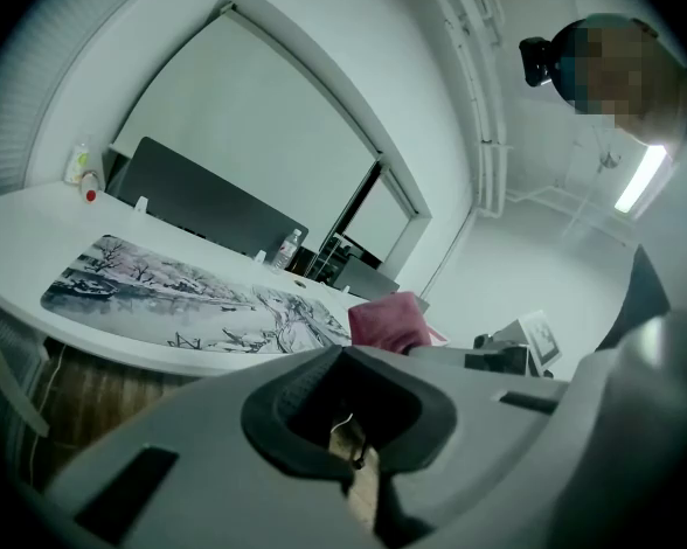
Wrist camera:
(1) From the camera, how far is the cloth at (388,319)?
A. 17.3 cm B. 7.9 cm
Solution: A
(2) From the camera, how far is the surface at (478,358)?
A. 7.1 cm B. 28.3 cm C. 14.2 cm
Solution: C
(3) From the camera, how far is the surface at (284,127)?
A. 69.8 cm B. 47.9 cm
Solution: A
(4) From the camera, how far is the surface at (288,113)?
A. 66.5 cm B. 125.1 cm
Solution: A
(5) From the camera, how far is the surface at (499,273)?
A. 346.9 cm B. 209.7 cm C. 76.6 cm D. 126.8 cm
Solution: B
(6) From the camera, how far is the surface at (280,276)?
A. 418.7 cm B. 140.5 cm C. 242.6 cm D. 81.4 cm
Solution: D
